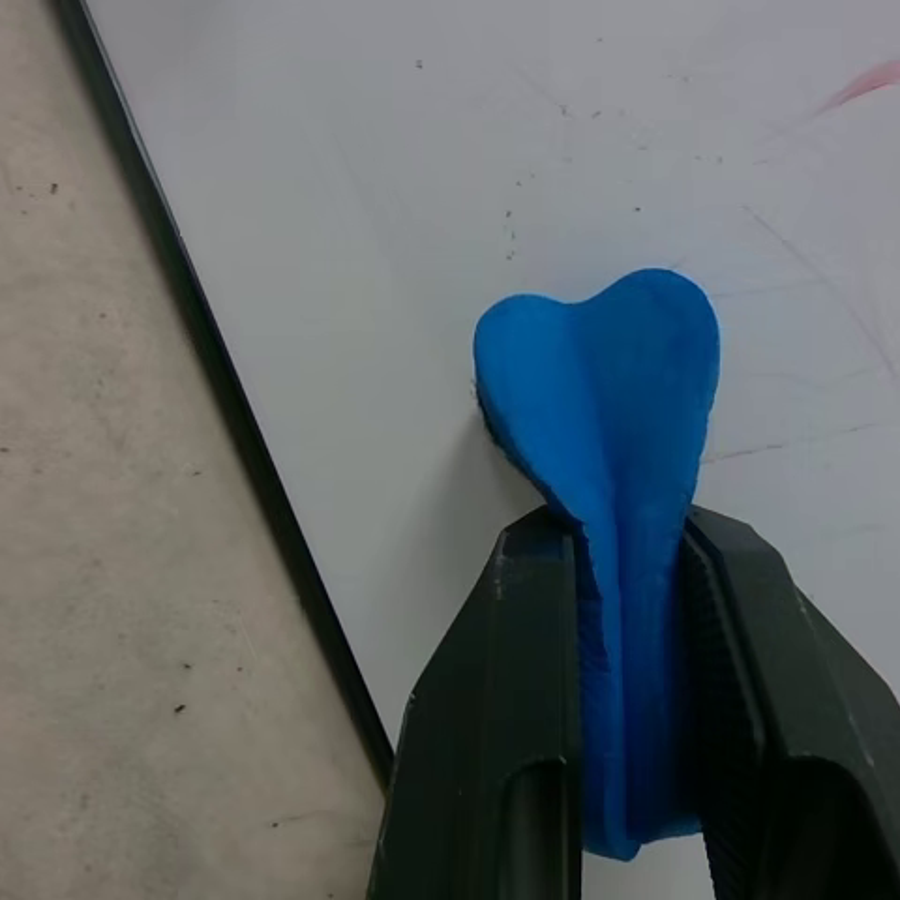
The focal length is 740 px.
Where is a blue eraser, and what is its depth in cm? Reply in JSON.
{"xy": [595, 389], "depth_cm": 9.8}
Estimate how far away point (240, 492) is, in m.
0.12
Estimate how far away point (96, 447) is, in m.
0.12
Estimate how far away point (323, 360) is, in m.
0.12
